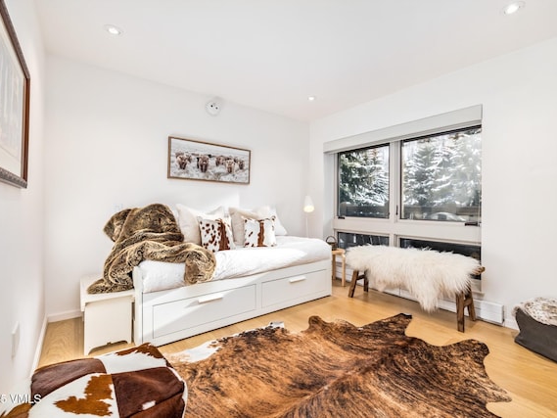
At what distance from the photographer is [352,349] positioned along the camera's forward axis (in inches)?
86.3

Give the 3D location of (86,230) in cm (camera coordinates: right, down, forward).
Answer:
(-185, 21, 285)

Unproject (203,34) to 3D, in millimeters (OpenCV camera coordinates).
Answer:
(-601, -1392, 2334)

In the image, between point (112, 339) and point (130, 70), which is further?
point (130, 70)

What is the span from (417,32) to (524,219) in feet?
6.04

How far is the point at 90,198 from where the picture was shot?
2859 millimetres

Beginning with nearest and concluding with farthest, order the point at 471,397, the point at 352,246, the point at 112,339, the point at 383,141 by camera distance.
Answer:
the point at 471,397
the point at 112,339
the point at 383,141
the point at 352,246

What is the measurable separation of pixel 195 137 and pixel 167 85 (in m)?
0.62

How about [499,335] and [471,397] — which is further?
[499,335]

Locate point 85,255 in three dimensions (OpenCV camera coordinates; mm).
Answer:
(-1868, 446, 2854)

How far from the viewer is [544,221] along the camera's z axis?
240 centimetres

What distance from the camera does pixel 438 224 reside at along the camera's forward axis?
10.6 feet

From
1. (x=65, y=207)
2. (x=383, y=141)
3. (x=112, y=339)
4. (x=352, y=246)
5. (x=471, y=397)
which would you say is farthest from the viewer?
(x=352, y=246)

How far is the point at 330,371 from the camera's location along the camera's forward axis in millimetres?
1904

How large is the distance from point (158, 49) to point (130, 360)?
2501 millimetres

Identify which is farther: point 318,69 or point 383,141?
point 383,141

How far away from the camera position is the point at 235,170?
382 cm

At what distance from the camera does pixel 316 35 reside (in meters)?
2.33

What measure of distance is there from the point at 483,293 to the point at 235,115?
3.45 metres

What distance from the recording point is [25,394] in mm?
874

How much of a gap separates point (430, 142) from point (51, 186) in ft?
13.0

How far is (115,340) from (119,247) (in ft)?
2.32

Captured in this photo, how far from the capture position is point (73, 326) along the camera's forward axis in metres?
2.62
